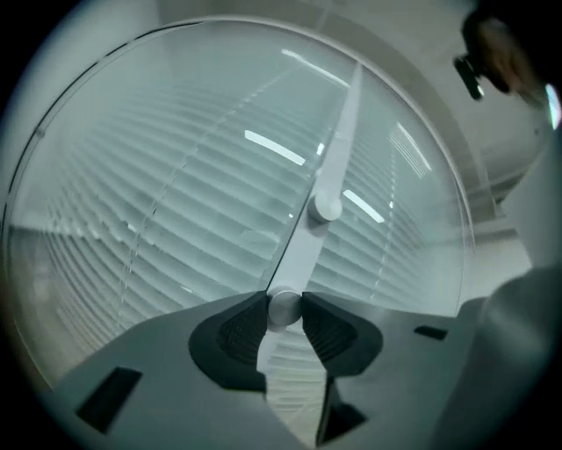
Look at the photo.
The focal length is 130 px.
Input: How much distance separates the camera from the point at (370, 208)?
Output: Somewhere near 209 mm.
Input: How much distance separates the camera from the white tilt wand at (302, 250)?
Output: Somewhere near 124 mm.
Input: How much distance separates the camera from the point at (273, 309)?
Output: Somewhere near 104 mm.
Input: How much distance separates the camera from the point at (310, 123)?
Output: Somewhere near 209 mm.
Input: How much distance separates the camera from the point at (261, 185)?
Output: Somewhere near 164 mm.
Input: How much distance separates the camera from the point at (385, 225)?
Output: Somewhere near 213 mm.
